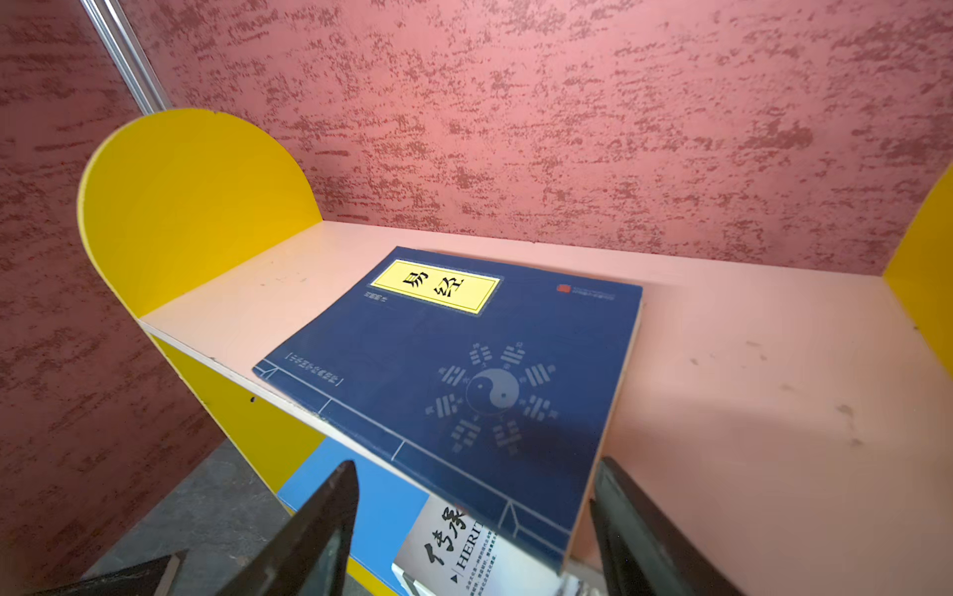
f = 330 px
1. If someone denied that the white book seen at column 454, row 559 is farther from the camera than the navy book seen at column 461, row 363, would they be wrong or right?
Wrong.
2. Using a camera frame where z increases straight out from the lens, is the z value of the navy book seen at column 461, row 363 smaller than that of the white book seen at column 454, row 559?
Yes.
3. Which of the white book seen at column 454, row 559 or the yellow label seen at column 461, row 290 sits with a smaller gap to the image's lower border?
The white book.
